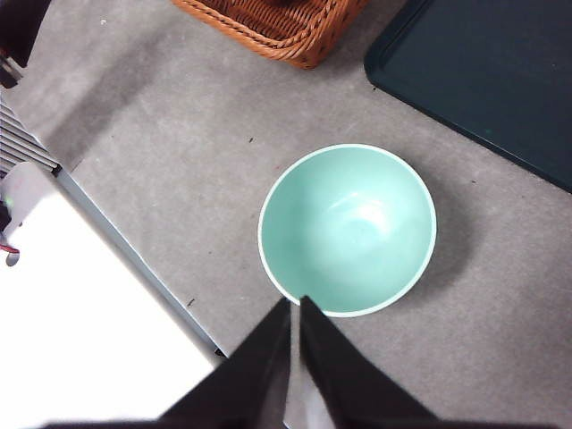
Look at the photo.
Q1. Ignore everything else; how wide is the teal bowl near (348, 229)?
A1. The width across the teal bowl near (348, 229) works out to 12.8 centimeters.

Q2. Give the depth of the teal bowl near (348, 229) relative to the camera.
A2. The teal bowl near (348, 229) has a depth from the camera of 32.4 centimeters.

